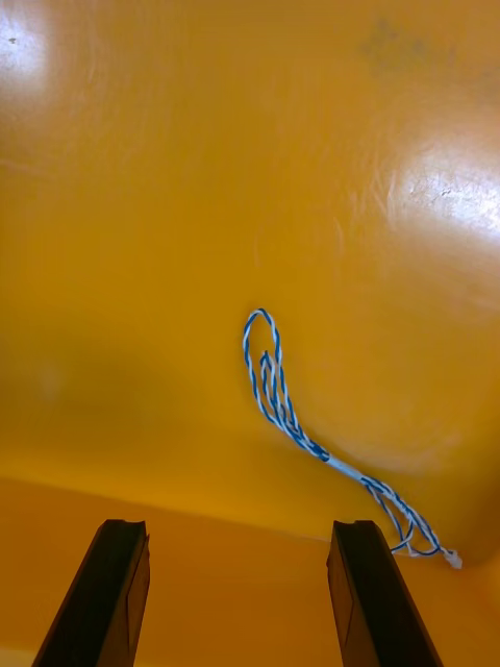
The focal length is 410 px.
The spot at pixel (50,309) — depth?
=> roughly 15.8 cm
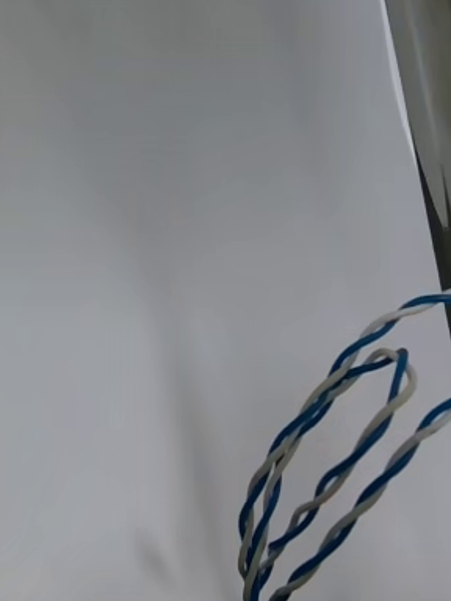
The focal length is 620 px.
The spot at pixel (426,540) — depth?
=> roughly 17.3 cm
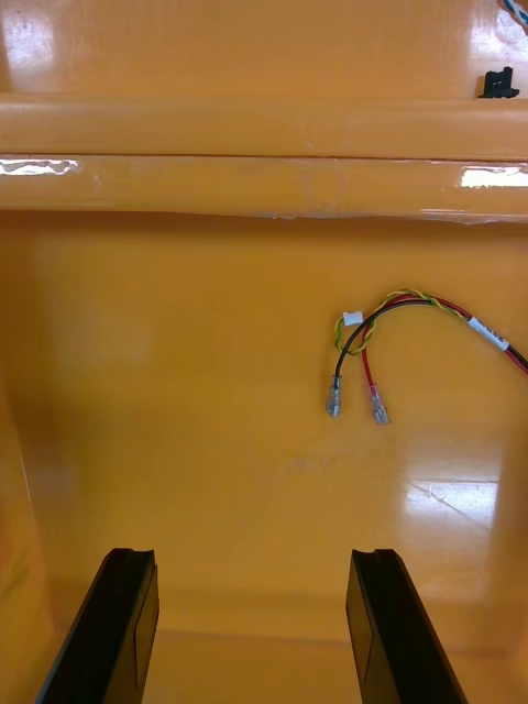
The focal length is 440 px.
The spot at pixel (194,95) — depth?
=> roughly 17.3 cm
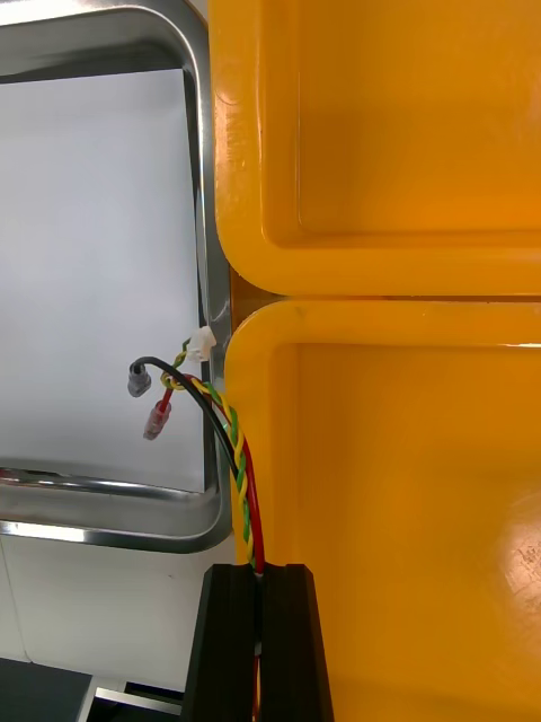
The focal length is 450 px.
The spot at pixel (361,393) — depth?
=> roughly 22.2 cm
